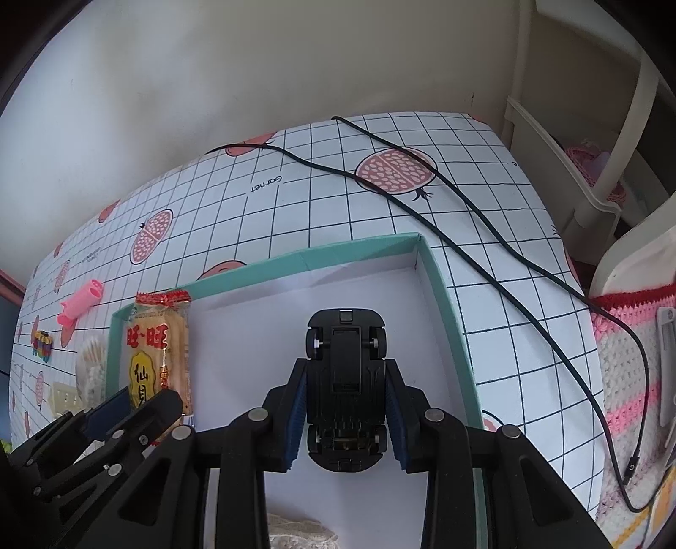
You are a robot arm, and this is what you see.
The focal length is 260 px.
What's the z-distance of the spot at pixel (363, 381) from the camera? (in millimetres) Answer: 103 mm
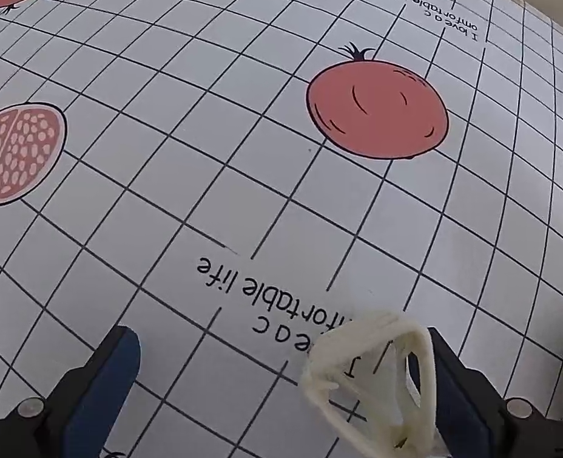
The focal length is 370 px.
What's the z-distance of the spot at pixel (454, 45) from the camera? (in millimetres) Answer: 191 mm
